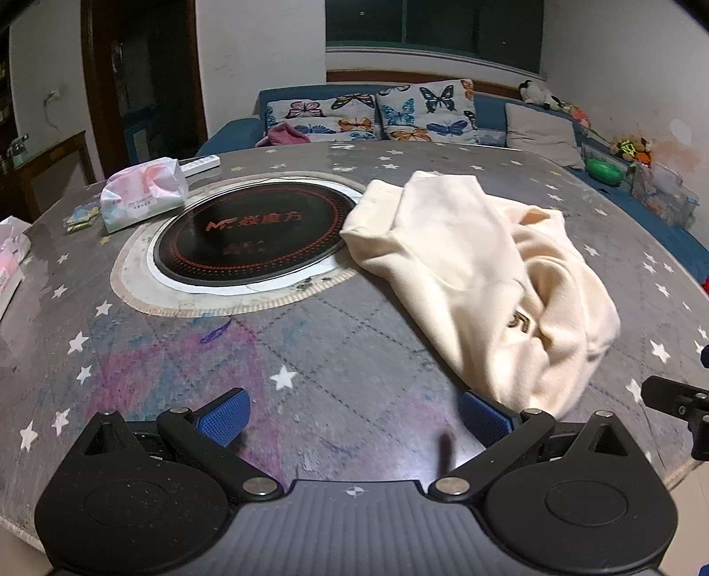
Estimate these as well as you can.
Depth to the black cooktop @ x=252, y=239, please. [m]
0.312m.

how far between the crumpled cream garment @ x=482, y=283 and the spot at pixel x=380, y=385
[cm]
9.2cm.

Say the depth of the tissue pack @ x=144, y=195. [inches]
13.1in.

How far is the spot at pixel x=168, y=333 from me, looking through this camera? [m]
0.211m.

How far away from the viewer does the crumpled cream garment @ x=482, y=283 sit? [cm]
20.2cm.

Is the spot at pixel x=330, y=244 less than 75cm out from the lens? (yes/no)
Yes.

